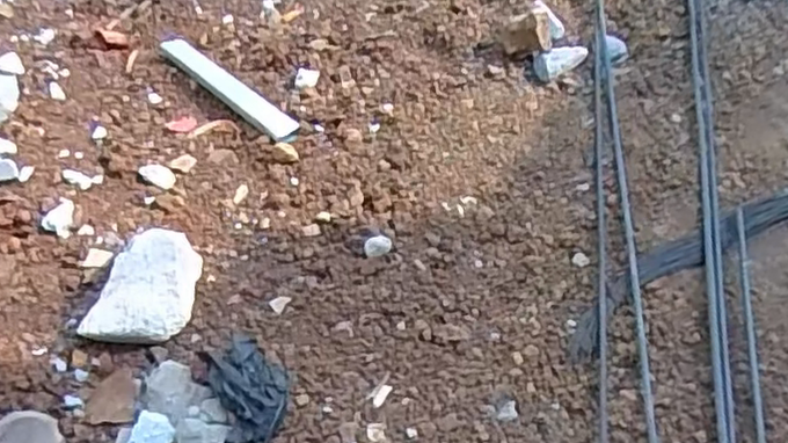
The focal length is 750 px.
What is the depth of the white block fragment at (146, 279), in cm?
72.3
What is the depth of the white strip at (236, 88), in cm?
95.6
